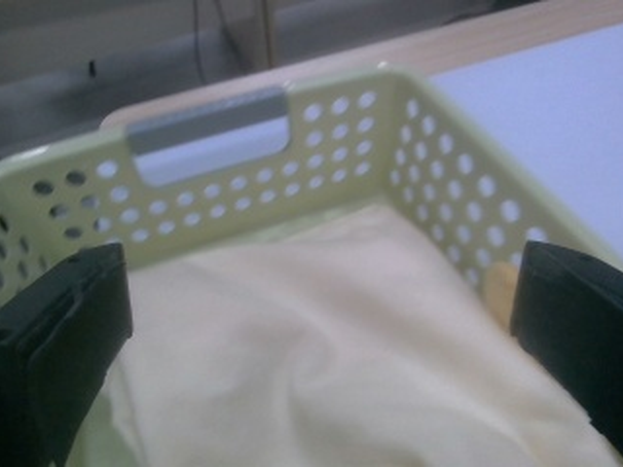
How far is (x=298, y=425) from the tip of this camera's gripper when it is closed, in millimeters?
81

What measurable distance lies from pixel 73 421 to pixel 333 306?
134 mm

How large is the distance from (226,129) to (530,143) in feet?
0.712

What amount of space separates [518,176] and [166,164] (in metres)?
0.171

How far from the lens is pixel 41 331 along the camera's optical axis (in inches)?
2.41

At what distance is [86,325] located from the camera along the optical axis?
73mm

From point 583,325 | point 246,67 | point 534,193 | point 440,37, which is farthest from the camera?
point 246,67

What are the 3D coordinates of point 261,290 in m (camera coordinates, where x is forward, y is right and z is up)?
(0.196, -0.024, -0.027)

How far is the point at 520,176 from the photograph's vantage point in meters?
0.168

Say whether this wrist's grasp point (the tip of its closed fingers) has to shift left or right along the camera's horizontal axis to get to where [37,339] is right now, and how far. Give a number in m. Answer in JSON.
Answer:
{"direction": "left", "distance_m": 0.041}

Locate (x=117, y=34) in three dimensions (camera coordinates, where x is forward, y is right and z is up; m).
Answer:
(1.155, -0.552, 0.569)

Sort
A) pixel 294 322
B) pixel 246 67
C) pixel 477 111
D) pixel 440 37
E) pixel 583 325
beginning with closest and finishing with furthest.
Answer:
pixel 583 325 → pixel 294 322 → pixel 477 111 → pixel 440 37 → pixel 246 67

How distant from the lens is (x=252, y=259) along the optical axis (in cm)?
20.8

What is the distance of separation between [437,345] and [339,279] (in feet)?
0.165

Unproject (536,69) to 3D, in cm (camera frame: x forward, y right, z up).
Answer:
(36.0, 18.3, 13.5)

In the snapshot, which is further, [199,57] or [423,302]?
[199,57]

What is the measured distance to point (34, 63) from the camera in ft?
3.667

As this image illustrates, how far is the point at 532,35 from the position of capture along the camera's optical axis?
16.92 inches

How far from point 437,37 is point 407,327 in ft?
1.158

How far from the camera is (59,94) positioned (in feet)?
4.894

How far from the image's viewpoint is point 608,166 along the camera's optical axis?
0.290m

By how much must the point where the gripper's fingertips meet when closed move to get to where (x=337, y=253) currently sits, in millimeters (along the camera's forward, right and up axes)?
(95, 12, -2)

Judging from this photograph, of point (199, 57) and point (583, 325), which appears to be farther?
point (199, 57)

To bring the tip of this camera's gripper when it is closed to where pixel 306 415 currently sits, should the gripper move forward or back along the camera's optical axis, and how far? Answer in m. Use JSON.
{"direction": "forward", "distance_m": 0.049}

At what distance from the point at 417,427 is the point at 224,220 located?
14.6 cm

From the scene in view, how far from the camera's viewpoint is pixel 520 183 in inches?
6.55

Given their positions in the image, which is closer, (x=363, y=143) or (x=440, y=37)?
(x=363, y=143)
